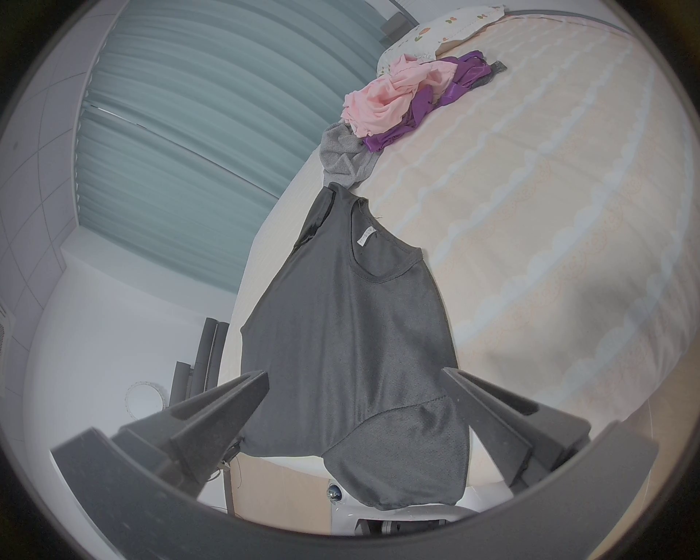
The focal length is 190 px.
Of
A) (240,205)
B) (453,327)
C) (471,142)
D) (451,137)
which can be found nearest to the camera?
(453,327)

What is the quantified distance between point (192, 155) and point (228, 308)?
6.337 feet

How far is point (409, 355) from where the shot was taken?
0.516 feet

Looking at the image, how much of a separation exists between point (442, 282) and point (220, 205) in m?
2.037

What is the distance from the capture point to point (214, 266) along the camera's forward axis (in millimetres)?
2077

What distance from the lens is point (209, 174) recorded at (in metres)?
1.286

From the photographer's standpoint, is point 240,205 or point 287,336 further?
point 240,205

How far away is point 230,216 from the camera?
1.637 metres

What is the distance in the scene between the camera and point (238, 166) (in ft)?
4.276

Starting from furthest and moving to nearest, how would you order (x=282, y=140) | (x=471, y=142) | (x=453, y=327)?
(x=282, y=140), (x=471, y=142), (x=453, y=327)

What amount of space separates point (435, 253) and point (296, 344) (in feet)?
0.862

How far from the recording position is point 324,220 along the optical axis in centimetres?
40.4

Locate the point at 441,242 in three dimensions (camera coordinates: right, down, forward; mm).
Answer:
(93, -38, 179)

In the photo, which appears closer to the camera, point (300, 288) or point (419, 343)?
point (419, 343)

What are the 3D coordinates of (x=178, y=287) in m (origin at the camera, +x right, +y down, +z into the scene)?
(-2.193, 0.091, 1.908)

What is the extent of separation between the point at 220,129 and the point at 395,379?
186.7 centimetres

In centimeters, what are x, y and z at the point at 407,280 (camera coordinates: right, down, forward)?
(6.0, 0.1, 19.3)

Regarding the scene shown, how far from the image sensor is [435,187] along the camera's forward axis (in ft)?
0.683

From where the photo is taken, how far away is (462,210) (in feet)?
0.562

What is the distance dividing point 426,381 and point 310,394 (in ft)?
0.556

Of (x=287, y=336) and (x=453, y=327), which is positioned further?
(x=287, y=336)

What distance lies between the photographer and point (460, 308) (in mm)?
143

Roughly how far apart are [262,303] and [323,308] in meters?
0.354
